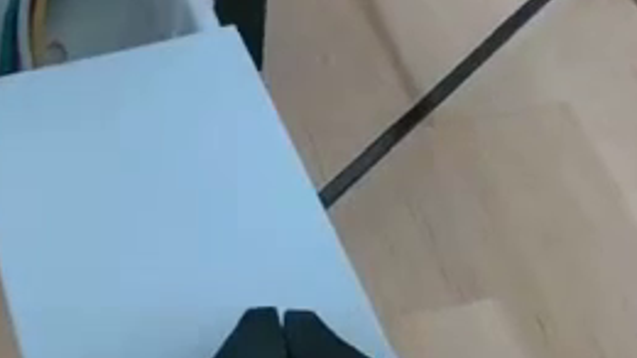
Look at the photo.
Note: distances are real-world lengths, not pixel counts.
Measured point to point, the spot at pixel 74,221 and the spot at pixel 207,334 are 2.5 cm apart.
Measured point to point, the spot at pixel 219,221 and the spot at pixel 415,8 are 10.6 cm apart.
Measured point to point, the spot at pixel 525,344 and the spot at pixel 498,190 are 3.5 cm apart.
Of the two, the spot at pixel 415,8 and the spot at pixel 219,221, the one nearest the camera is the spot at pixel 219,221.
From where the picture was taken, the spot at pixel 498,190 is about 18.3 cm away.
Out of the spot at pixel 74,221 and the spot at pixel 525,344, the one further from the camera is the spot at pixel 525,344.
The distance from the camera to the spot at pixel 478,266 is 17.2 cm.
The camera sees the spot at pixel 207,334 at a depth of 11.0 cm.
